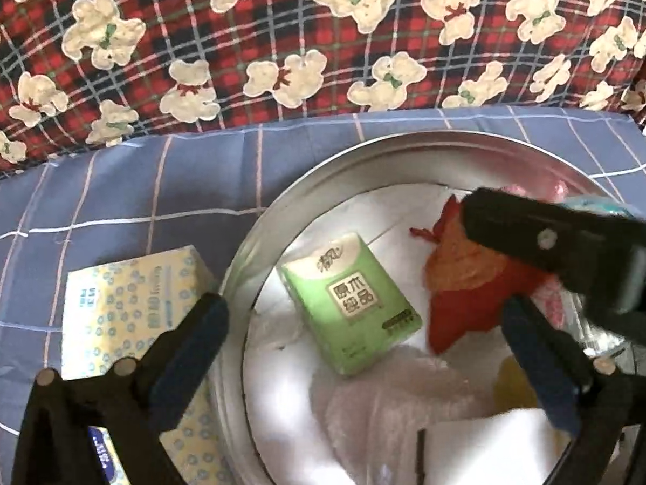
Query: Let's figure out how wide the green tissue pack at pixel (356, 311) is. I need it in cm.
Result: 5.1 cm.
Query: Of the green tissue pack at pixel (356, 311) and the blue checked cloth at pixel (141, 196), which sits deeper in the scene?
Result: The blue checked cloth.
